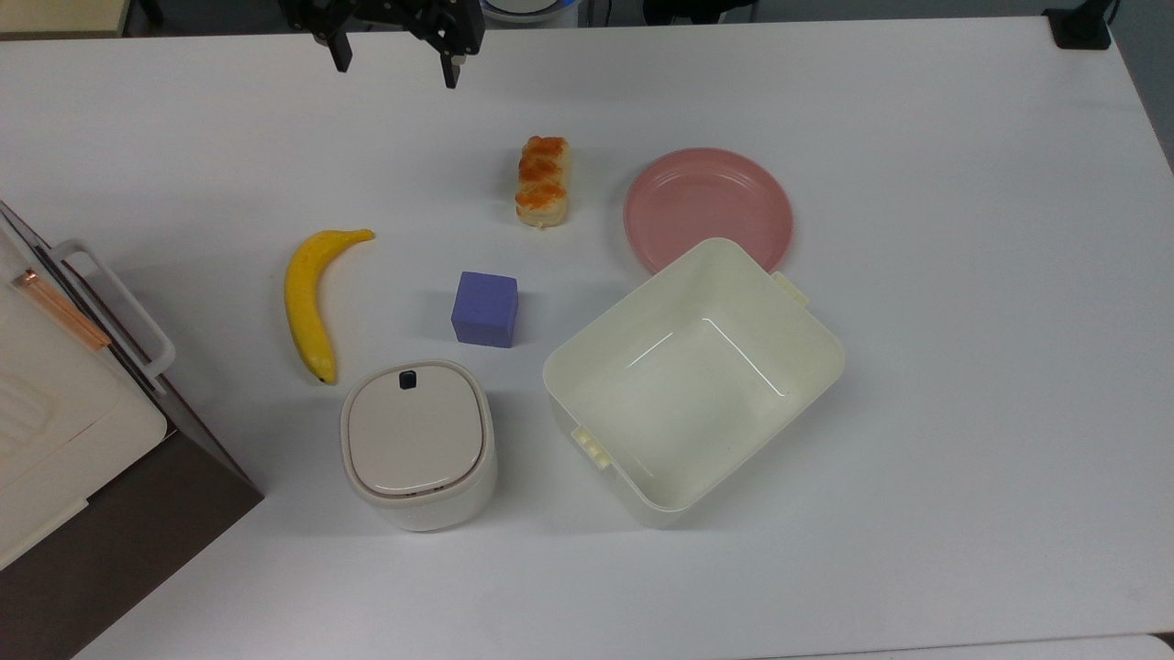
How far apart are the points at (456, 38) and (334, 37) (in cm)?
10.2
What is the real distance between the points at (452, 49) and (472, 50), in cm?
1.6
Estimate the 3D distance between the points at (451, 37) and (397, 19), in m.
0.045
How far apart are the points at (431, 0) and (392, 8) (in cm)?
4.1
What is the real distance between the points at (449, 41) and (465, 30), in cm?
2.4
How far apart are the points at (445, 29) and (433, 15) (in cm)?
2.0
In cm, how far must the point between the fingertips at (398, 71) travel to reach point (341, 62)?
4.6
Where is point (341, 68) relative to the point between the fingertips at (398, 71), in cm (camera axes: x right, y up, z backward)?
-4.5, 0.0, 0.8
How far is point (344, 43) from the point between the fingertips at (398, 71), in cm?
4.7
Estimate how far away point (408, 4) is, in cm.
59.9
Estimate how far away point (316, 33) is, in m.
0.640
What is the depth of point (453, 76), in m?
0.666
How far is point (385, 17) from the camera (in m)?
0.615
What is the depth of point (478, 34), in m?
0.632
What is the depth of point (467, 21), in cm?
60.3
